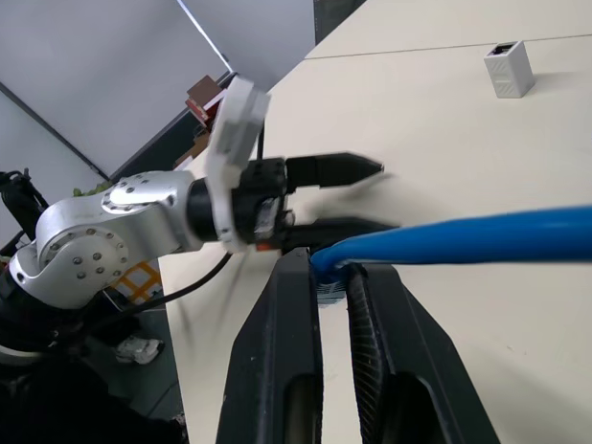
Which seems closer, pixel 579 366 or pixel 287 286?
pixel 287 286

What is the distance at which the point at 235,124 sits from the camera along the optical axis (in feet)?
0.734

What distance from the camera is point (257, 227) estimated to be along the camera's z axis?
0.847 ft

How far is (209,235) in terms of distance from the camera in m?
0.281

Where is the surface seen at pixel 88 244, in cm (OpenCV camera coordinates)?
(-13.9, 1.5, 24.8)

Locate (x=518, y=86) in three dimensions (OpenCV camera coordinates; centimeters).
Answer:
(16.9, -10.3, 28.6)

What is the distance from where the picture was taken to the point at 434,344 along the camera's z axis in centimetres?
6.5

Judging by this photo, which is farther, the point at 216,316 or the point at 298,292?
the point at 216,316

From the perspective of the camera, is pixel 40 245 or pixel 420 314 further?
pixel 40 245

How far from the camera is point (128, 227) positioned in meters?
0.258

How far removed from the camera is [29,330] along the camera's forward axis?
0.876 feet

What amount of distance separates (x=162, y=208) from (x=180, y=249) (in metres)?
0.041

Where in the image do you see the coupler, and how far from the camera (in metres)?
(510, 68), 0.285 metres

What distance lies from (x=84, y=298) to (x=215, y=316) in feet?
0.358

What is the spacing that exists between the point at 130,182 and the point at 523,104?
300 mm

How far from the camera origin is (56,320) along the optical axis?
272 mm

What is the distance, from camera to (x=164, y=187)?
0.273 meters

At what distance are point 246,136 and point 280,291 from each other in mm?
174

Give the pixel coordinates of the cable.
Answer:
(484, 237)
